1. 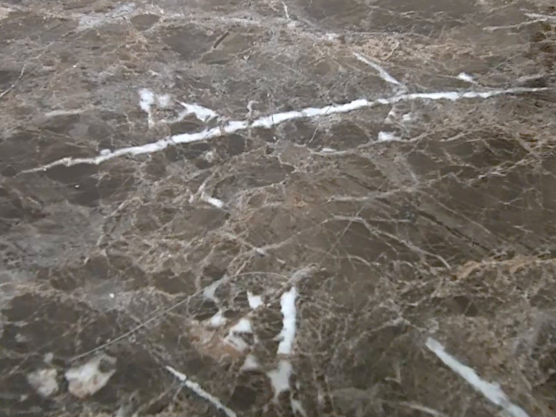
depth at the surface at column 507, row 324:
7.2 inches
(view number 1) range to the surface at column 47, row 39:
10.4 inches
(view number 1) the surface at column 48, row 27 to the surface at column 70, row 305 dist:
6.8 inches
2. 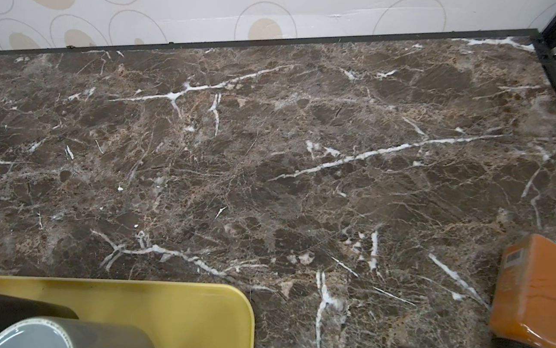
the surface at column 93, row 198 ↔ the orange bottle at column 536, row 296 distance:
18.0 inches
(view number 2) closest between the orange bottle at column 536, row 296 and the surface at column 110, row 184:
The orange bottle at column 536, row 296
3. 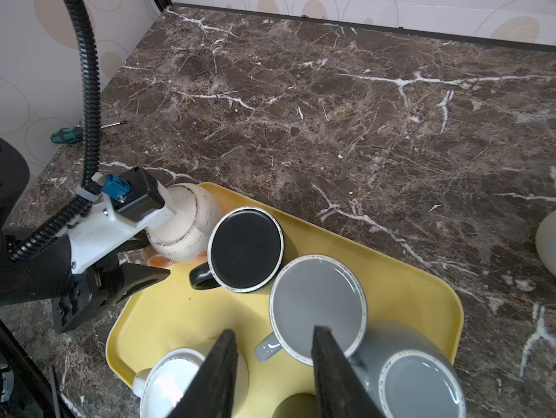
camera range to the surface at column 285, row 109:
15.7 inches
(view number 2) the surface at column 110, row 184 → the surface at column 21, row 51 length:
14.2 inches
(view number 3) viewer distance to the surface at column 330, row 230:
12.4 inches
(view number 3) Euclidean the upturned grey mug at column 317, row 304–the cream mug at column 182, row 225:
6.4 inches
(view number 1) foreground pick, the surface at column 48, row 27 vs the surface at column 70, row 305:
The surface at column 70, row 305
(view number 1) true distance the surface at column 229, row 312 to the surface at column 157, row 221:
2.0 inches
